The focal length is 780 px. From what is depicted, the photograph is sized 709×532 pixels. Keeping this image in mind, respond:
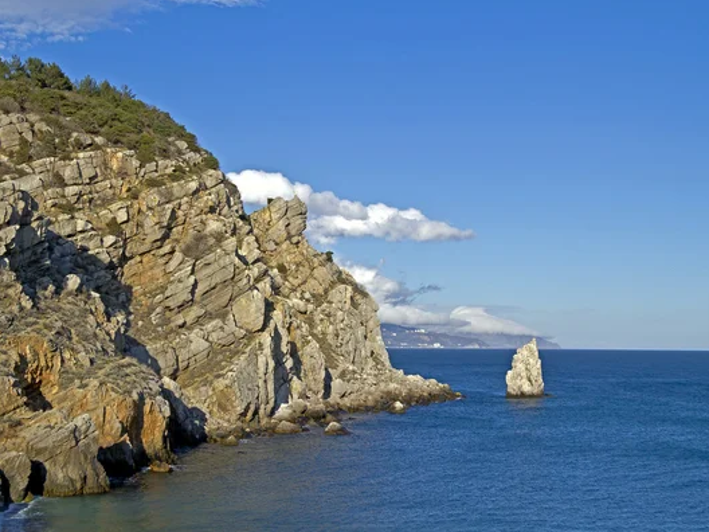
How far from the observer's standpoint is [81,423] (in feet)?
162

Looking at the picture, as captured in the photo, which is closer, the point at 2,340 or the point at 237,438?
the point at 2,340

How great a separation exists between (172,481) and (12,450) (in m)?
10.8

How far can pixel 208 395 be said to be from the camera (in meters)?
74.5

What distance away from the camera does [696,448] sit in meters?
75.2

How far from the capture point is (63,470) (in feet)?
158

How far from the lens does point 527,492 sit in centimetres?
5558

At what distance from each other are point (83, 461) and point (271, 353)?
107 ft

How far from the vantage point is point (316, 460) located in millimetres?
64197

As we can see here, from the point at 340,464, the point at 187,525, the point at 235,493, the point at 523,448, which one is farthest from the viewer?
the point at 523,448

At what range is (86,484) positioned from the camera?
159 ft

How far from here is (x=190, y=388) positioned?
74941 millimetres

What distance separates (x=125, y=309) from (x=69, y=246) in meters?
8.45

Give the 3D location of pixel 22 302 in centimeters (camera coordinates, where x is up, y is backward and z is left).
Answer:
(-274, -5792, 2461)

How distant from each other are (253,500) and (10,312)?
73.7 feet

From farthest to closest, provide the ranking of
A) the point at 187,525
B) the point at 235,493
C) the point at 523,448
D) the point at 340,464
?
the point at 523,448 > the point at 340,464 > the point at 235,493 > the point at 187,525

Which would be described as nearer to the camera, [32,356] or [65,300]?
[32,356]

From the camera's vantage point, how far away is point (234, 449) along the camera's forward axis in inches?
2639

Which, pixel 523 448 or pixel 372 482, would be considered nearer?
pixel 372 482

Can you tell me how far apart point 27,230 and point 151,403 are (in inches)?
776

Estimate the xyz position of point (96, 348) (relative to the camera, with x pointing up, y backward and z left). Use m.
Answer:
(-6.41, -60.61, 20.07)

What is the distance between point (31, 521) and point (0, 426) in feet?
31.0

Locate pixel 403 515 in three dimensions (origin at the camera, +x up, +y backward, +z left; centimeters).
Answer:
(-1559, -4848, -307)
